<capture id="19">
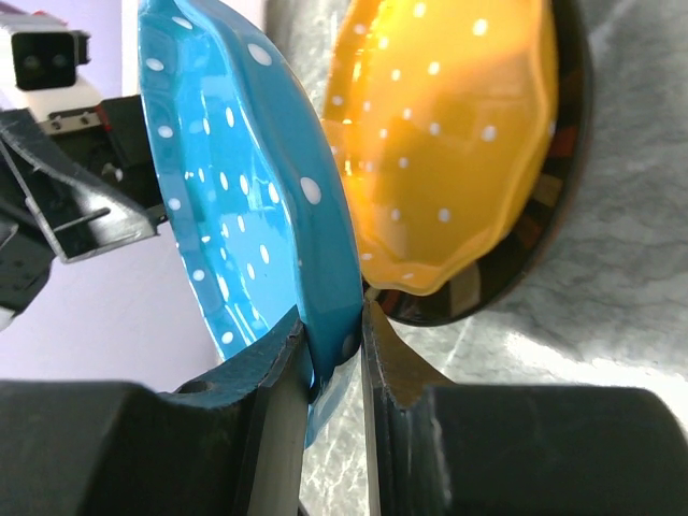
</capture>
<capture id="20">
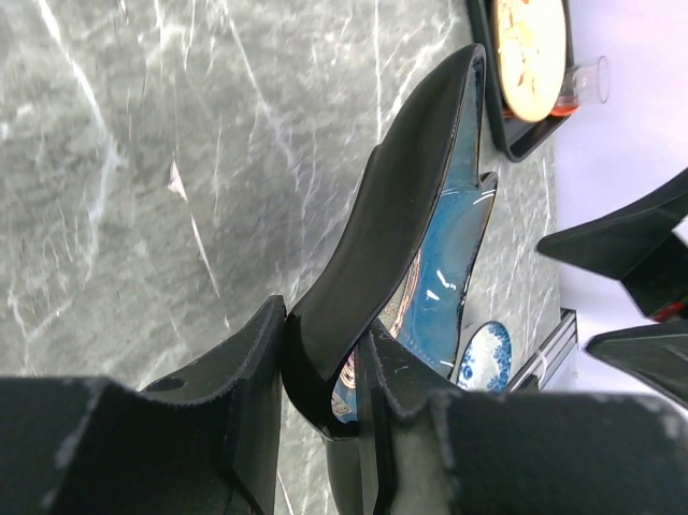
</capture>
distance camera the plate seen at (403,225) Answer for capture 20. 13.1 centimeters
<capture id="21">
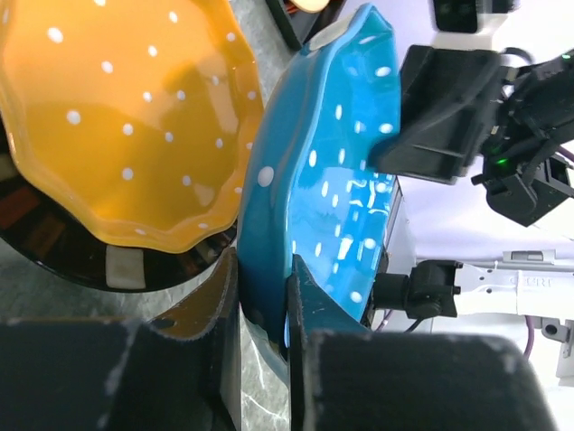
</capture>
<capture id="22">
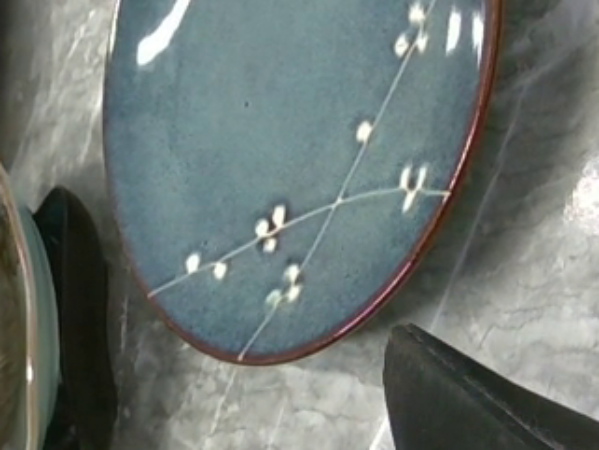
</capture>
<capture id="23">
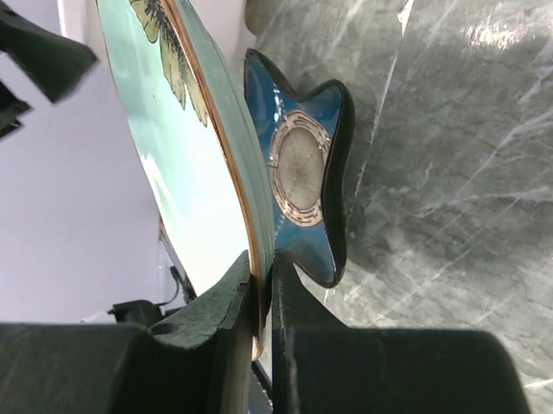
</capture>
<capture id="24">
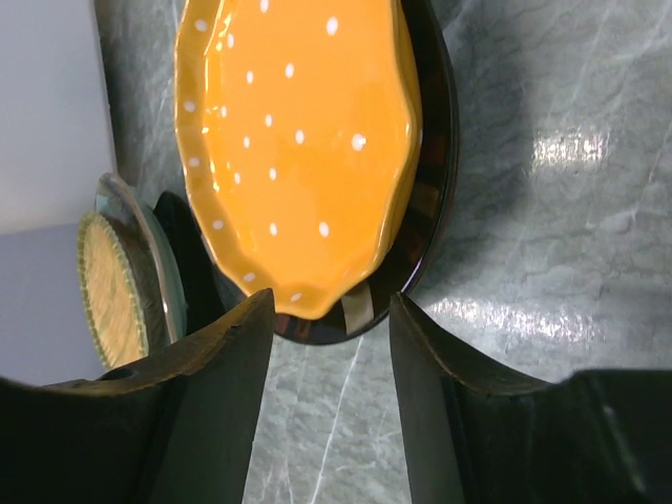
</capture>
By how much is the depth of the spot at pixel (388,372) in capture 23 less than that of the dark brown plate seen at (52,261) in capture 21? 14.6 centimeters
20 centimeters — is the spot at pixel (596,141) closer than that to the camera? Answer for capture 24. yep
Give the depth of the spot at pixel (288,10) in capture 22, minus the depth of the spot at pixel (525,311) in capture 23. 8.2 centimeters
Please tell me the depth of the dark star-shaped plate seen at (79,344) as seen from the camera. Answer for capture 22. 36.2 centimeters
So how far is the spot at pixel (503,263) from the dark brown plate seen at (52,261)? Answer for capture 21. 91.6 centimeters
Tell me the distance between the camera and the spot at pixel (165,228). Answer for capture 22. 31.9 centimeters
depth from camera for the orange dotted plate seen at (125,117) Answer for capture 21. 21.2 centimeters
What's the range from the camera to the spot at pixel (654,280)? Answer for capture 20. 28.3 centimeters
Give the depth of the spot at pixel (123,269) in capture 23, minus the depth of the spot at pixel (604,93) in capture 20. 26.5 centimeters
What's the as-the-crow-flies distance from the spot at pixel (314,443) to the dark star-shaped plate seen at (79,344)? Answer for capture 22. 15.0 centimeters
